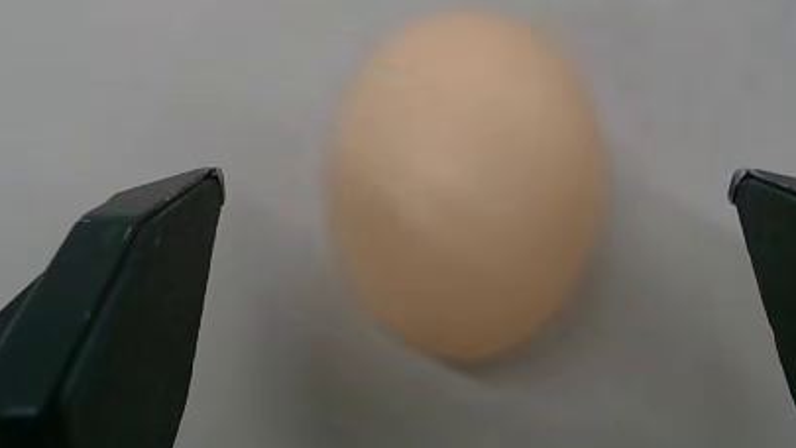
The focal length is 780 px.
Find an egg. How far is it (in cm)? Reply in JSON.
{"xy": [464, 185], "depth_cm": 11.1}
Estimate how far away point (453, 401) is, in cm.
10.9
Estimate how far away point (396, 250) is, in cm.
11.0
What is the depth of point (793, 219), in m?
0.089
